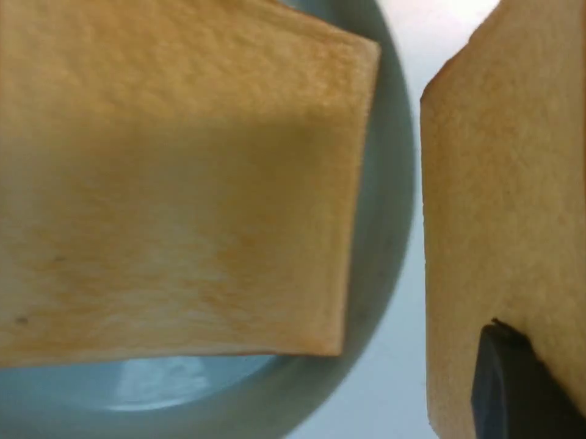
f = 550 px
Question: Depth check: is the plate at (389, 243) in front of the surface at (41, 115) from the camera's point of view? Reply YES or NO.
Answer: NO.

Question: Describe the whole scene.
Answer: A flat, golden-brown piece resembling toast lies on a pale bluish-grey plate at the left, on a white surface. Another tan-brown piece is close to the camera along the right edge, blurred. A dark gripper tip is visible at the lower right, against that piece.

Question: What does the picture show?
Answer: A close view of a flat, golden-brown piece that looks like toasted bread on a pale plate, with a similar brown piece at the right next to a dark gripper tip.

Question: How much distance lies between the surface at (62, 22) and the surface at (294, 204), point to point? A rough figure will do.
Answer: 0.08m.

Question: camera to the surface at (65, 378) longer than camera to the surface at (62, 22)? Reply YES or NO.
Answer: YES.

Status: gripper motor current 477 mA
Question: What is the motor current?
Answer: 477 mA

Question: Judging from the image, how far is the plate at (389, 243) from the surface at (65, 378)? A rough figure will do.
Answer: 0.13m.

